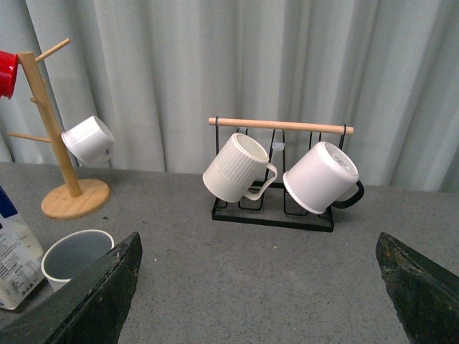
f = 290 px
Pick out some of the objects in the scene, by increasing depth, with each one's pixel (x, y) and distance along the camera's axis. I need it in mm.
- white mug: [75, 252], 373 mm
- white carton: [21, 252], 377 mm
- red mug: [8, 61], 423 mm
- white mug: [325, 173], 430 mm
- white mug: [229, 176], 471 mm
- white mug: [90, 138], 520 mm
- black dish rack: [276, 207], 570 mm
- wooden mug tree: [75, 198], 585 mm
- gray curtain: [155, 72], 594 mm

